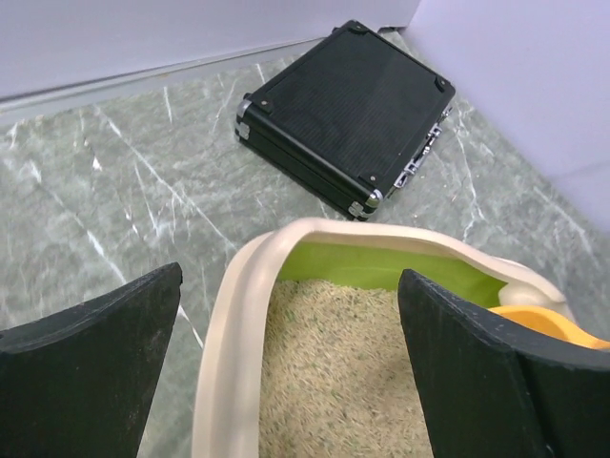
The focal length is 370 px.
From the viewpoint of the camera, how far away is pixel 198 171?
45.2 centimetres

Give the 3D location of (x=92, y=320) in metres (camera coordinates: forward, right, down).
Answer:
(0.091, -0.052, 0.022)

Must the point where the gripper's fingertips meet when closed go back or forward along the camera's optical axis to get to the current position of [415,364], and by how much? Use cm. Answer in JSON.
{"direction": "back", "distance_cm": 2.4}

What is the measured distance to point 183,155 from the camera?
458 millimetres

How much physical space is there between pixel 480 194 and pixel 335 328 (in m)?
0.334

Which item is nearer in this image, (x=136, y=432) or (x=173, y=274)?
(x=136, y=432)

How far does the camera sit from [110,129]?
17.69 inches

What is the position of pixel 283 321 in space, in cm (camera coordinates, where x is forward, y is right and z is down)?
(36.8, -2.0, 8.8)

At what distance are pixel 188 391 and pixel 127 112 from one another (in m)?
0.344

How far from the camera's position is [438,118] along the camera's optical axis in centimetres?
53.2

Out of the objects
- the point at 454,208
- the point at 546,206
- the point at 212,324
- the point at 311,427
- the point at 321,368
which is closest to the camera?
the point at 212,324

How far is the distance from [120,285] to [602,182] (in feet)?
2.345

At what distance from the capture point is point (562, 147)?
619 millimetres

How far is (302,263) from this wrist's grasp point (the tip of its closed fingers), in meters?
0.219

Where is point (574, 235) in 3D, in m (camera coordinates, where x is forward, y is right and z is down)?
(0.572, 0.419, 0.006)

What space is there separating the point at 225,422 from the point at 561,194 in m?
0.682

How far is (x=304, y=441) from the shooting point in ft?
1.047

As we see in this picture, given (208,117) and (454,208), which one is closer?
(208,117)

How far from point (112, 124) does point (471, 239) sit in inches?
19.26

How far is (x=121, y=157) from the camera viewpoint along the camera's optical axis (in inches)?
17.08

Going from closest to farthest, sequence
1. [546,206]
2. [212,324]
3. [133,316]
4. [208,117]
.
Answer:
[133,316], [212,324], [208,117], [546,206]

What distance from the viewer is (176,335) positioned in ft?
1.168

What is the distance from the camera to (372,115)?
0.490m

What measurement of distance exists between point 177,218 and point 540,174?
0.589 m

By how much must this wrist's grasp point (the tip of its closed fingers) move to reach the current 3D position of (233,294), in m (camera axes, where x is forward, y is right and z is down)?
(0.140, -0.049, 0.031)

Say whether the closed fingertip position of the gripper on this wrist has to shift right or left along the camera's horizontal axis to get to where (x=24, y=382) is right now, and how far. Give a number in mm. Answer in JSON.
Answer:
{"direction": "left", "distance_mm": 45}

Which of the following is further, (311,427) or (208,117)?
(208,117)
